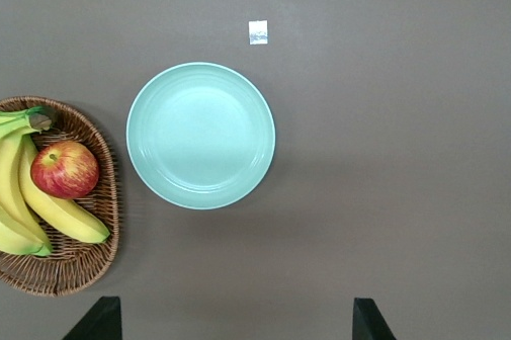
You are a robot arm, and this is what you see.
For the pale green plate at (199, 135), the width is 7.8 inches.
The small pale tag at (257, 32) and the brown wicker basket at (100, 255) sit about 14.8 inches from each other.
The camera is separated from the pale green plate at (199, 135) by 21.2 inches.
